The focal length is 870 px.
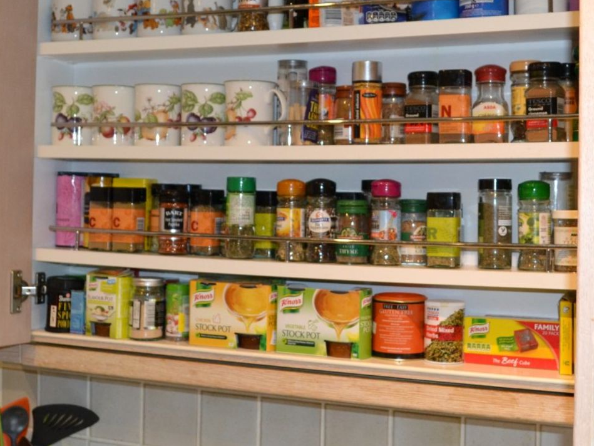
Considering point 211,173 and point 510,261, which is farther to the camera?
point 211,173

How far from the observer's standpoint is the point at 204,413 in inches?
68.8

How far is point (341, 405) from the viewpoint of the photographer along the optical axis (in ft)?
5.36

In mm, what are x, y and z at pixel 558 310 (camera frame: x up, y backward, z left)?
(-142, -1430, -428)

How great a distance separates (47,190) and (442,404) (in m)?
0.81

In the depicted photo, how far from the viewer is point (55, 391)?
186 cm

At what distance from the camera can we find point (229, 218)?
4.90 feet

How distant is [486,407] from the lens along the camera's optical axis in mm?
1277

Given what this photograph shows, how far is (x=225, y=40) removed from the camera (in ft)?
4.78

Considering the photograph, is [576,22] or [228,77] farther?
[228,77]

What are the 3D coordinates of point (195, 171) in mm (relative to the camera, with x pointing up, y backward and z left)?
(102, -1691, 198)

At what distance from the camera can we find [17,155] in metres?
1.52

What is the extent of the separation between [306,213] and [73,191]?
46 centimetres

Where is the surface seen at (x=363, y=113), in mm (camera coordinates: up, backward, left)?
(177, -1392, -108)

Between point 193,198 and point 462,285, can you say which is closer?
point 462,285

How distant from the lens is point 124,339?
1.55 meters

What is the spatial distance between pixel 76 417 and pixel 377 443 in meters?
0.61

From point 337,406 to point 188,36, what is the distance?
28.7 inches

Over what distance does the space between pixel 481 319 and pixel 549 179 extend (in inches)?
9.5

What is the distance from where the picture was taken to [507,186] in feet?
4.45

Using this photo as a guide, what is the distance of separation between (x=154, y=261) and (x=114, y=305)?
0.12 metres
